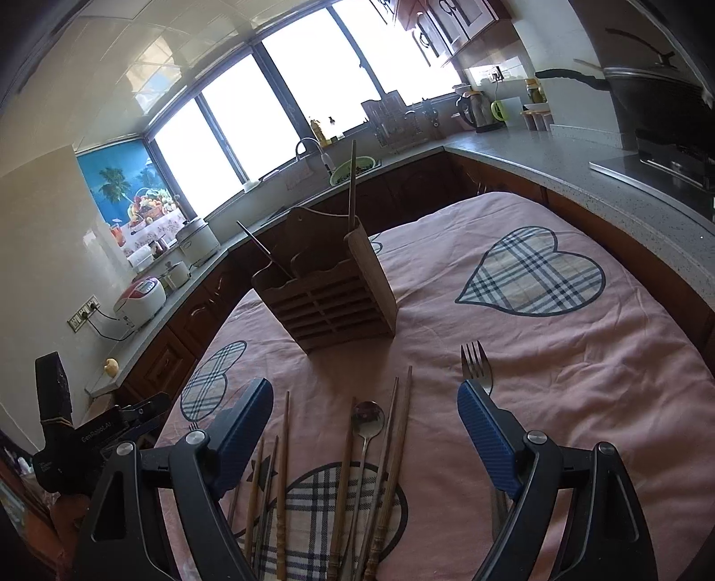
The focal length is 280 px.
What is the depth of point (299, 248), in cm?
36.0
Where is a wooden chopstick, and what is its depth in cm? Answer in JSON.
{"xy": [385, 509], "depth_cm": 17.5}
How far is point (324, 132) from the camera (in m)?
1.66
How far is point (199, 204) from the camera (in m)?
2.14
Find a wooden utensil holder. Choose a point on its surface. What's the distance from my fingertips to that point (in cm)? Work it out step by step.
Where the fingertips would meet: at (364, 382), depth ≈ 12.9 cm
Wooden utensil holder: at (338, 297), depth ≈ 32.4 cm
Ahead = object depth - fingertip depth = 32.4 - 12.9 = 19.5 cm
Right of the fingertips ≈ -2.9 cm
Down from the fingertips ≈ -4.7 cm
Straight-line distance = √(ahead² + right² + down²) = √(19.5² + (-2.9)² + (-4.7)²) = 20.3 cm
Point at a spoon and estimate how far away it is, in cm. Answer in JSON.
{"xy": [368, 416], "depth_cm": 24.3}
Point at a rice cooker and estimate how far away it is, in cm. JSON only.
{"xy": [197, 241], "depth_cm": 160.9}
